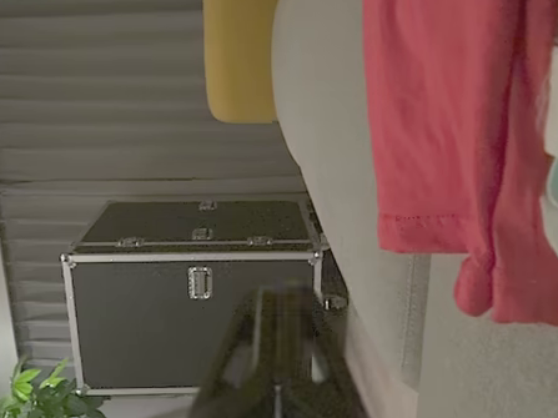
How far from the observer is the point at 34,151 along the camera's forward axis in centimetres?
379.5

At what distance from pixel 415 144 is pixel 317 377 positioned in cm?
16.9

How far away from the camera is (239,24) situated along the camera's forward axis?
2.753 m

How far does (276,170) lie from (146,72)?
961mm

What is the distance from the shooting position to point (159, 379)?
116.02 inches

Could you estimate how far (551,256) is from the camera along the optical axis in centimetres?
17.0

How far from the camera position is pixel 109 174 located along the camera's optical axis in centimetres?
384.3

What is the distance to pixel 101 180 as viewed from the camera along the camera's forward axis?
12.634 feet

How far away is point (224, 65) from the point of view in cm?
282.2

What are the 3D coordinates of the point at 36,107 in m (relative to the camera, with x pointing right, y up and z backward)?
(-1.455, 0.605, -3.730)

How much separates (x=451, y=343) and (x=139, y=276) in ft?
8.424

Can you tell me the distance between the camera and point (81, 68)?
3.668m

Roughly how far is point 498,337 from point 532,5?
16.4 cm

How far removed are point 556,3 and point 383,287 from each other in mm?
533

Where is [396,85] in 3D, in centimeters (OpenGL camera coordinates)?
(4.4, 4.6, -23.6)

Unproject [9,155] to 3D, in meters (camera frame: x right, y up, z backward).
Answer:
(-1.662, 0.329, -3.803)

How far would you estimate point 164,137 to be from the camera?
3.788 metres

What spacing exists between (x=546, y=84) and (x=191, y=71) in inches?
144.06
